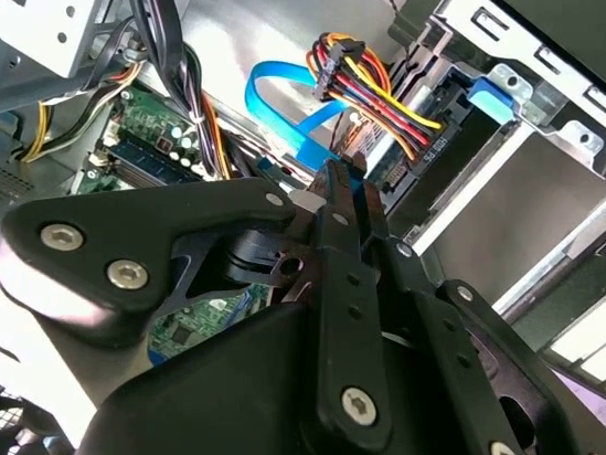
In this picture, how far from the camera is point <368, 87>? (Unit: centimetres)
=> 16.0 centimetres
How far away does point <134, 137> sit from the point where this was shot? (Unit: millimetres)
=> 325 millimetres
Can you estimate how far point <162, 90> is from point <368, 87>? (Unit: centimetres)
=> 20.5 centimetres
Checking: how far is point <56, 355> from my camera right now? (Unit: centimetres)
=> 6.8 centimetres
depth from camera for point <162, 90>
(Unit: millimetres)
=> 316 millimetres
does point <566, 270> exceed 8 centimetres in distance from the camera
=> yes
